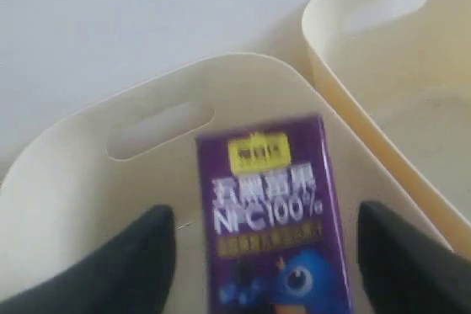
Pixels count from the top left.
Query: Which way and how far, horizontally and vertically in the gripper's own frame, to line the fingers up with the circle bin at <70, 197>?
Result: 12.8 cm to the left, then 5.8 cm down
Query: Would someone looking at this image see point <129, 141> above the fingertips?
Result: yes
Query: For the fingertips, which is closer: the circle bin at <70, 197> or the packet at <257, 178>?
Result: packet
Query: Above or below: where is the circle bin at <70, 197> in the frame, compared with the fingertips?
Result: above
